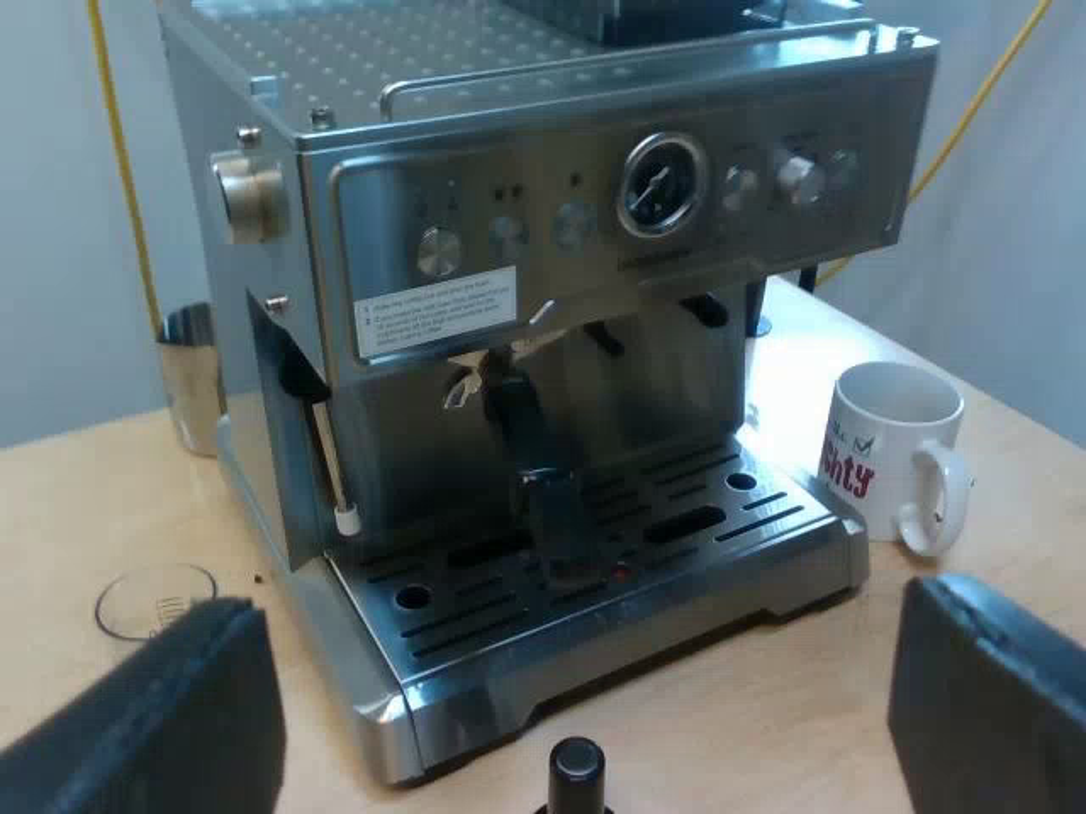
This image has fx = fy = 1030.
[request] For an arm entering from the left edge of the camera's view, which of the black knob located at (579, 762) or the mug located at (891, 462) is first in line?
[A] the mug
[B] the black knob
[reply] B
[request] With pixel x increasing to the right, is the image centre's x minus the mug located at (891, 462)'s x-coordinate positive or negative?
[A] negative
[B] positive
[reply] A
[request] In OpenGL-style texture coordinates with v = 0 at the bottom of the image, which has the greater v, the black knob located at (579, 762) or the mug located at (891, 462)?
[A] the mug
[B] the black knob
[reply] A
